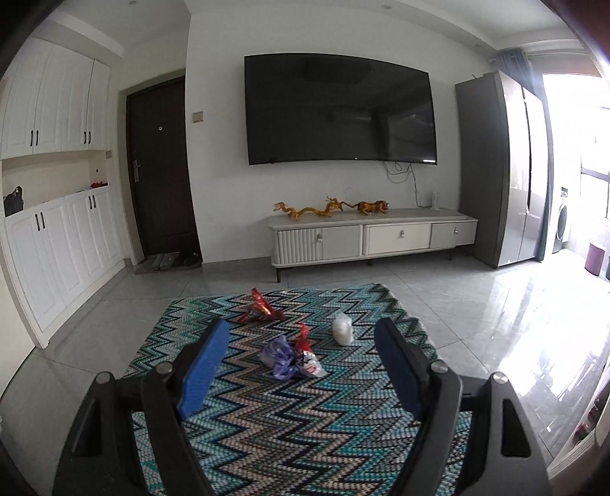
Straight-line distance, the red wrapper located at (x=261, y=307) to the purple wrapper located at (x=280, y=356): 13.4 centimeters.
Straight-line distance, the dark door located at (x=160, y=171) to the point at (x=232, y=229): 120.4 centimeters.
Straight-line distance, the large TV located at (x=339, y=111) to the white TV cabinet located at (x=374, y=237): 97.8 centimeters.
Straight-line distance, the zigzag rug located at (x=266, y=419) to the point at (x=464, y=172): 245.5 centimeters.
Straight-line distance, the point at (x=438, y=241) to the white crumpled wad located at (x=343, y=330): 169.8 centimeters.
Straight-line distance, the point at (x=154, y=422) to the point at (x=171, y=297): 173.8 centimeters.
